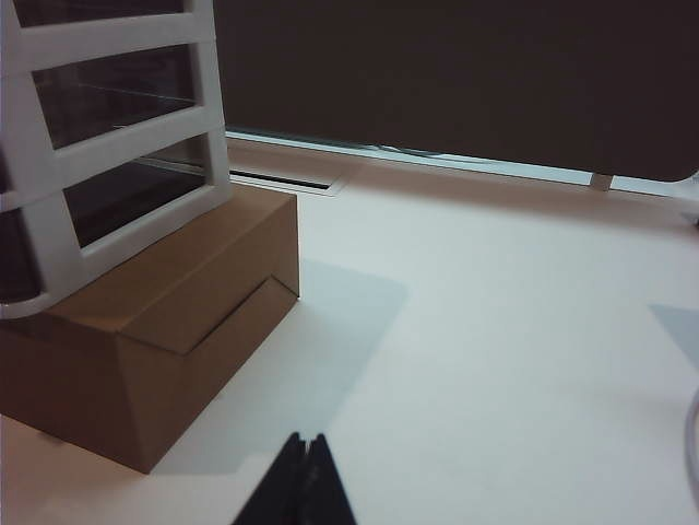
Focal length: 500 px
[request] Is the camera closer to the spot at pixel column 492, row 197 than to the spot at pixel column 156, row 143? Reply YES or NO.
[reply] NO
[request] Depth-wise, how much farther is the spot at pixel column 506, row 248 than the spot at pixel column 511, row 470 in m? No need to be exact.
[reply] around 0.22 m
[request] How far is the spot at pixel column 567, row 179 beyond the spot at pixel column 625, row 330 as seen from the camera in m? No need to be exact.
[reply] around 0.27 m
